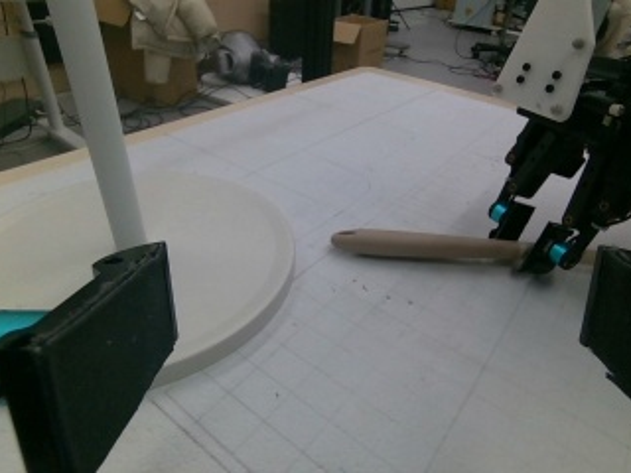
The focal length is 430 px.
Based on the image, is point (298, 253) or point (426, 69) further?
point (426, 69)

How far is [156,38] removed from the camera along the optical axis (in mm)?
2014

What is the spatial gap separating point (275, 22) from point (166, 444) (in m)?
3.241

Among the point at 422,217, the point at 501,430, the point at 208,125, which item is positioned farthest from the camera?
the point at 208,125

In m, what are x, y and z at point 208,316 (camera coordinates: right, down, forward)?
(-0.060, 0.045, 0.243)

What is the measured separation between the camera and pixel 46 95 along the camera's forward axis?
179.2cm

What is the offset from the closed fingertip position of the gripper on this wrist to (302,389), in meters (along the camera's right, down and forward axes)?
(-0.021, 0.071, 0.106)

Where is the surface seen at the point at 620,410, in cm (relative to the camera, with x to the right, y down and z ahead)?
(15.8, 9.1, 21.3)

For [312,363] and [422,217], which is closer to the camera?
[312,363]

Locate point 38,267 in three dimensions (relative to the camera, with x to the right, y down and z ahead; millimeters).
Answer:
(-169, 19, 269)

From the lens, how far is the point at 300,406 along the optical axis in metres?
0.211

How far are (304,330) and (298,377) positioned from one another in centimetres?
3.2

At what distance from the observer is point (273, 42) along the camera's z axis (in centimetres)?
307.1

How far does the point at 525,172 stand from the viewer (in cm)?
29.4

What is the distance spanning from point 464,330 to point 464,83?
3125mm

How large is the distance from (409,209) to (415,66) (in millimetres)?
3281

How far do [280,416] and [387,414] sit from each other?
0.170ft

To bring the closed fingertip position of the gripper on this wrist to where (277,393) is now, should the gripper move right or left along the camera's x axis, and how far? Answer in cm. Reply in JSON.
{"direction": "left", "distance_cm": 3.4}

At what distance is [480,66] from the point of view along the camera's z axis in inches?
134.63

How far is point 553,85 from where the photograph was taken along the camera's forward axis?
232 millimetres

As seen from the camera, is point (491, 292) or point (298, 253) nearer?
point (491, 292)

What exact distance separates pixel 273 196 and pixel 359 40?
2.582m

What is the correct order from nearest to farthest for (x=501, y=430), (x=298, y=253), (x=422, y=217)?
(x=501, y=430)
(x=298, y=253)
(x=422, y=217)

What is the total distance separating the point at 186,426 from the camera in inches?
7.90

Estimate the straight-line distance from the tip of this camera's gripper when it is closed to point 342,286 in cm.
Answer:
17.1

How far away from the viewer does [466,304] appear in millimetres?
273

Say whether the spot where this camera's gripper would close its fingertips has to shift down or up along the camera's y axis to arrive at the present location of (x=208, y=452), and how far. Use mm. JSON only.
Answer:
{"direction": "down", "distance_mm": 88}
